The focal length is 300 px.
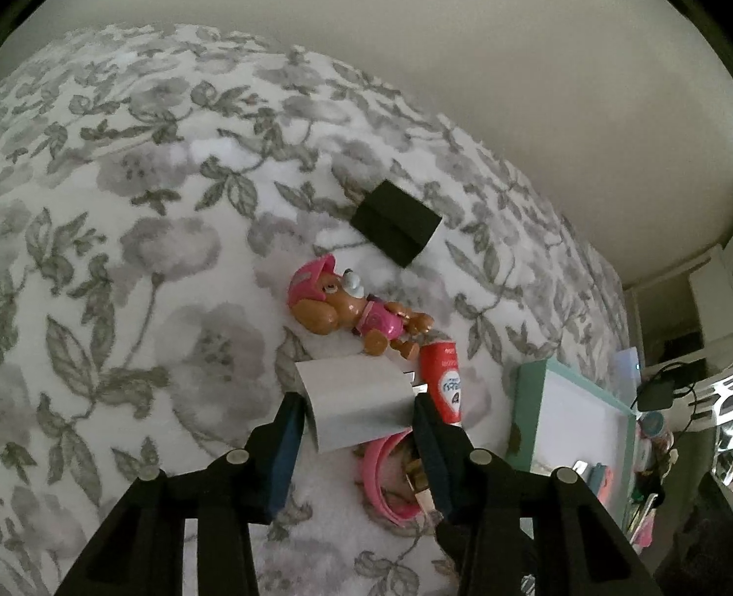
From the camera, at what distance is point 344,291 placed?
152 millimetres

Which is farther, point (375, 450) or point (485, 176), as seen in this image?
point (485, 176)

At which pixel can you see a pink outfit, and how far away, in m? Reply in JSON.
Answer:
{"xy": [383, 321], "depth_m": 0.154}

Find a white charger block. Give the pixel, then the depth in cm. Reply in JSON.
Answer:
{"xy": [354, 401], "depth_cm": 11.0}

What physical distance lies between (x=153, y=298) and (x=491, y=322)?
9.65 inches

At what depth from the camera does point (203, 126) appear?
0.192m

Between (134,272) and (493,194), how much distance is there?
0.347 meters

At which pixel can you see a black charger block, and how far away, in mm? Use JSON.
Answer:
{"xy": [396, 227], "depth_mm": 193}

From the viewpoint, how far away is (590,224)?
0.435 m

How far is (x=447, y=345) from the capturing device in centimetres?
18.6

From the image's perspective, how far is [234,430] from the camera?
0.135 meters

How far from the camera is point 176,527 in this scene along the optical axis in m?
0.054

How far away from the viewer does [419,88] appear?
0.343m

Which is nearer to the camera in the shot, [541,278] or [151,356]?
[151,356]

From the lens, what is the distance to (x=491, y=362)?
223 millimetres

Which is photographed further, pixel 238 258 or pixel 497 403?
pixel 497 403

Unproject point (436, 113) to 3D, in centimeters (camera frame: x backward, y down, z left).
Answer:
(-33.8, -24.6, -9.4)

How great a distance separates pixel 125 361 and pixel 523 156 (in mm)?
524

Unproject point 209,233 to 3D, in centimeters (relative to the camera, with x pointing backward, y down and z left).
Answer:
(-16.7, -4.2, 9.7)

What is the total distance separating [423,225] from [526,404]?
0.522 feet
